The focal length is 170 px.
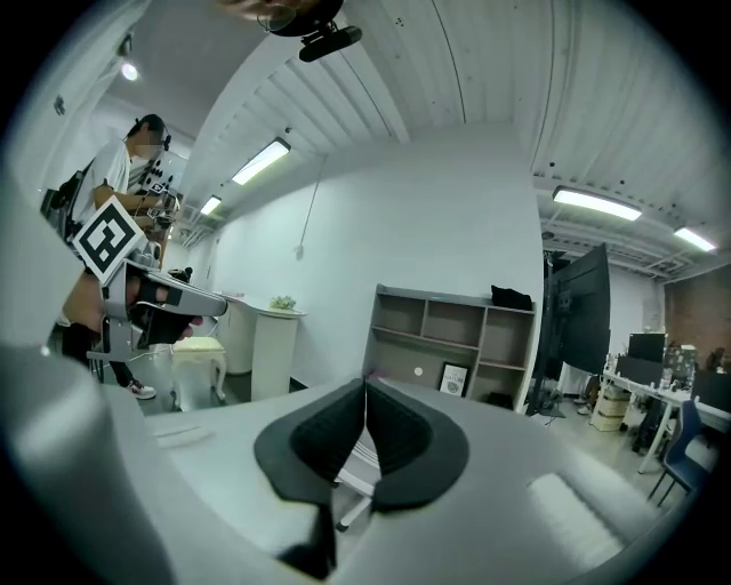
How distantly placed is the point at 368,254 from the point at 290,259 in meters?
0.93

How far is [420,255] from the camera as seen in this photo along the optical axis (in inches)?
42.63

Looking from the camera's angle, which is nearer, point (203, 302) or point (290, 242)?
point (203, 302)

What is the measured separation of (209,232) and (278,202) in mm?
3955

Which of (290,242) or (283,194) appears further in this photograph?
(283,194)

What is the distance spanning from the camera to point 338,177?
5.232 ft

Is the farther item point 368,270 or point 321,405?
point 368,270

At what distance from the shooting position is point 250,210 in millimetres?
2612

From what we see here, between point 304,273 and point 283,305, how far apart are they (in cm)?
47.6

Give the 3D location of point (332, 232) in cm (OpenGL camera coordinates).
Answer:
(-28.6, 54.6, -149.0)

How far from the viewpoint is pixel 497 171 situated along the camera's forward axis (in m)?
0.88

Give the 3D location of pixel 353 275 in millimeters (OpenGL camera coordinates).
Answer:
(-87, 132, -1311)

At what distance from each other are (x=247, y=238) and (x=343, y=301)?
2293mm

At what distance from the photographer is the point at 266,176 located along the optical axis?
7.522 feet

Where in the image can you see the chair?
[358, 457]

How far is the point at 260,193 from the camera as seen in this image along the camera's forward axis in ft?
8.29

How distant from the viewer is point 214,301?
15.9cm

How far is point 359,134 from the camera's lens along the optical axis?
147.5cm
